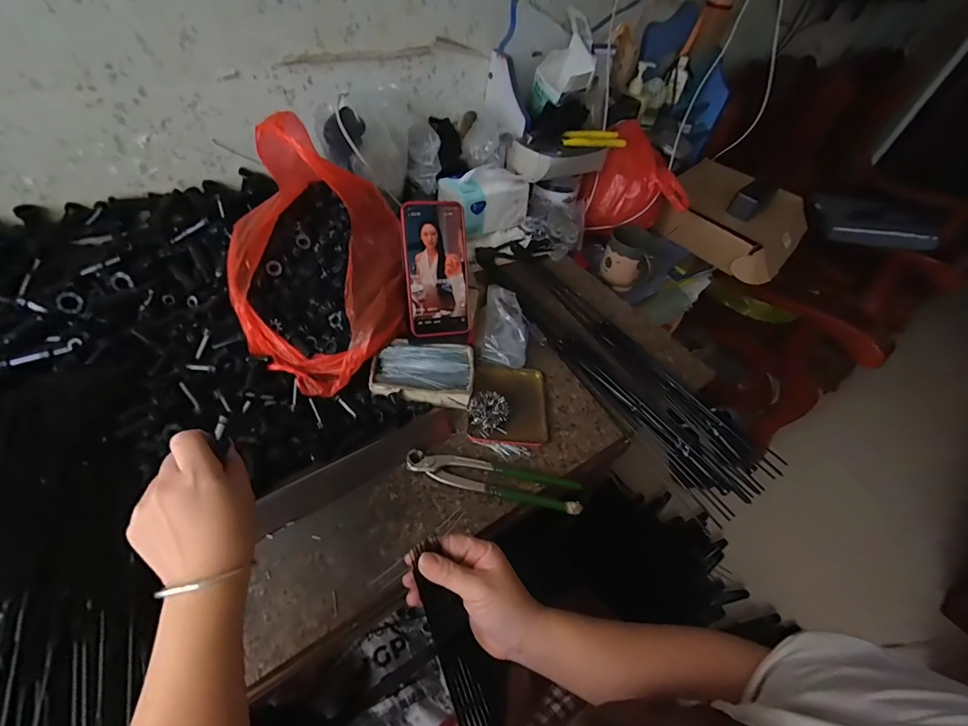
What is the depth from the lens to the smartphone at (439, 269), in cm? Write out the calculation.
Edges: (431, 200), (440, 337)
Actual size across the line of sight ≈ 17.3 cm
Size in the image = √((440 − 431)² + (337 − 200)²) = 137 px
Focal length ≈ 420 px
Depth = focal length × actual size / size in the image = 420 × 17.3 / 137 = 53.0 cm
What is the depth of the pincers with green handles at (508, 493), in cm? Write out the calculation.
Edges: (405, 464), (580, 502)
Actual size across the line of sight ≈ 20.3 cm
Size in the image = √((580 − 405)² + (502 − 464)²) = 179 px
Depth = focal length × actual size / size in the image = 420 × 20.3 / 179 = 47.6 cm
